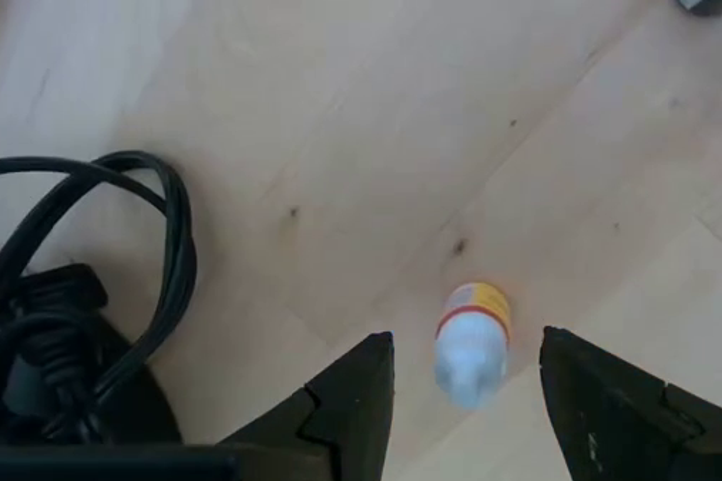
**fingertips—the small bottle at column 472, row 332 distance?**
0.5 cm

